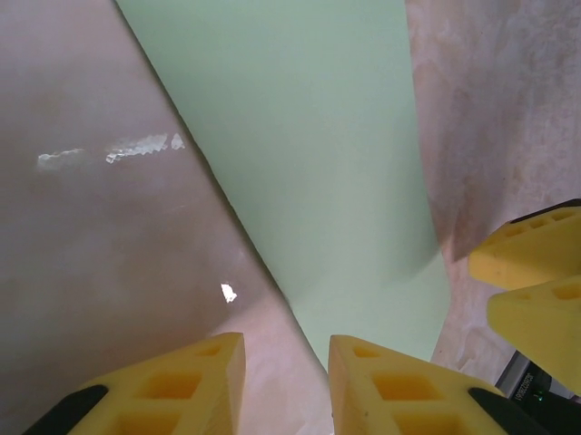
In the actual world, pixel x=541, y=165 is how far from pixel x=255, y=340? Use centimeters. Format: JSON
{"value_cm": 32.0}
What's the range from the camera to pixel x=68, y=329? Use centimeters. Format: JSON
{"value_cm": 7.4}
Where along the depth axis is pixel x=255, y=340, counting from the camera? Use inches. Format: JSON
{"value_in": 4.3}
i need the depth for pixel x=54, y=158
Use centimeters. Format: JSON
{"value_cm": 6.9}
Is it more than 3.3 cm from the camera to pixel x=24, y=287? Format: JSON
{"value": true}
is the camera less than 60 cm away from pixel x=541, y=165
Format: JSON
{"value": true}
